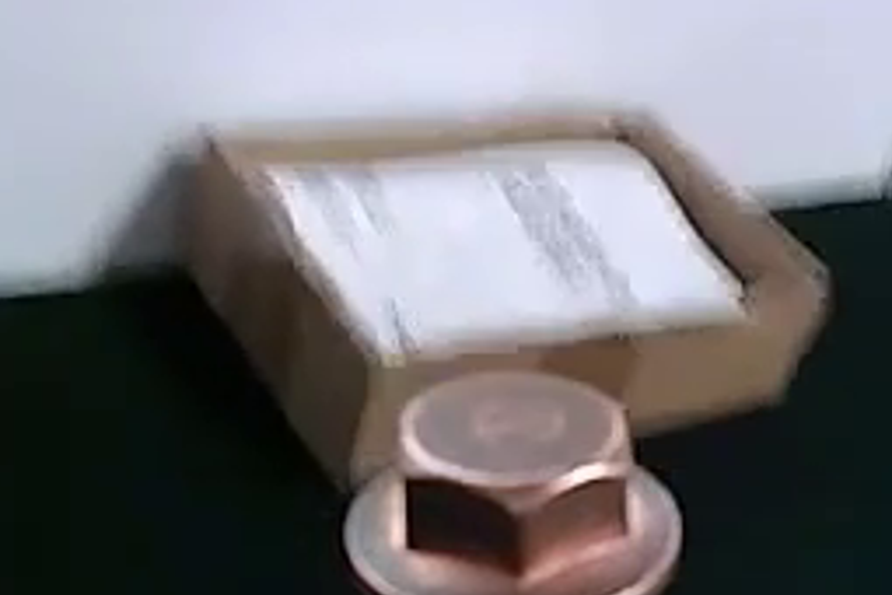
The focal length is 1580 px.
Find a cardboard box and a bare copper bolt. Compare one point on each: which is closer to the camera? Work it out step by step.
Cardboard box: at (673, 379), depth ≈ 54.0 cm
Bare copper bolt: at (519, 530), depth ≈ 10.1 cm
Compare the depths: 10.1 < 54.0
Answer: bare copper bolt
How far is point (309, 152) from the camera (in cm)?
52.9
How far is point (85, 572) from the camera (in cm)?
42.1
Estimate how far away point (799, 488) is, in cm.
54.8
